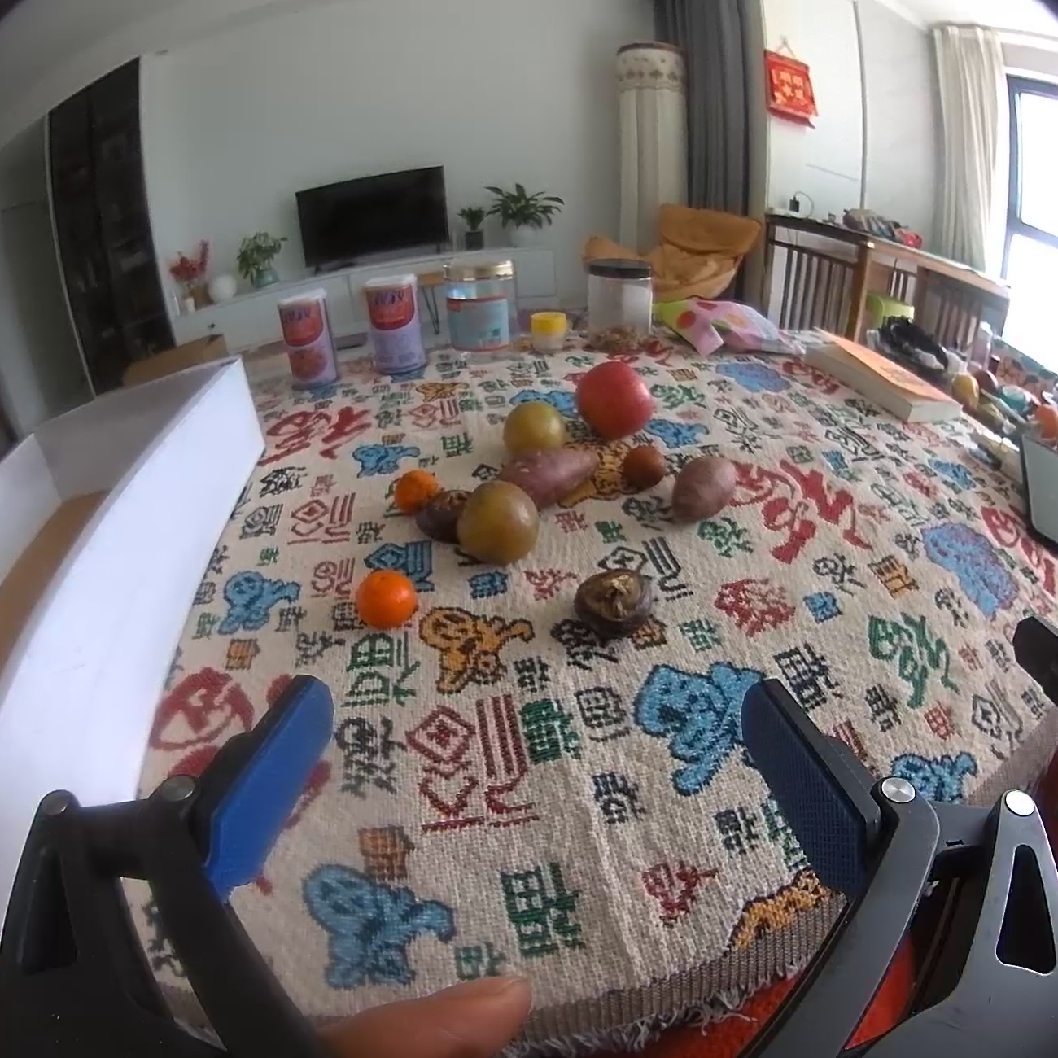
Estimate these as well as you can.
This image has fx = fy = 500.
Prompt: quick one: x, y, z of the red apple from the camera in m? axes x right, y down, z forward.
Response: (0.065, -0.112, 0.390)

